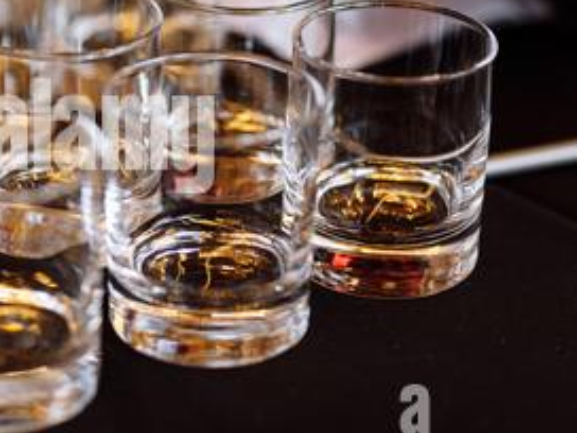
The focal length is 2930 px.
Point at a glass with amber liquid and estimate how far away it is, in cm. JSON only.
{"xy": [211, 206], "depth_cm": 99.6}
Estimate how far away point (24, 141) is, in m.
1.015
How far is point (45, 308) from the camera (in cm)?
94.9
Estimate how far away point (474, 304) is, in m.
0.994
